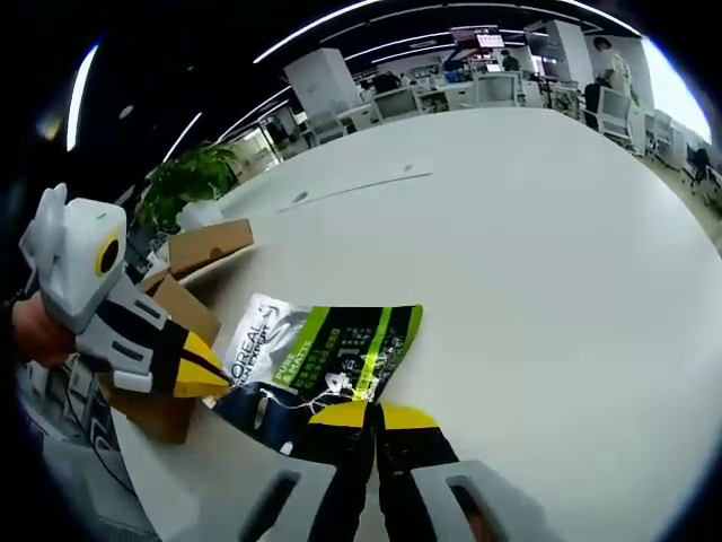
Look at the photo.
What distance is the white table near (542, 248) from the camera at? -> approx. 0.153 m
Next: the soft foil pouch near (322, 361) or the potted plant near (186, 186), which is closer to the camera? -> the soft foil pouch
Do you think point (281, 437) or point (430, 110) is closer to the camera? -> point (281, 437)
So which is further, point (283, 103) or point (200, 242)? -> point (283, 103)
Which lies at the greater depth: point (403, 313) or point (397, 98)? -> point (397, 98)
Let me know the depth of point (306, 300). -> approx. 0.212 m
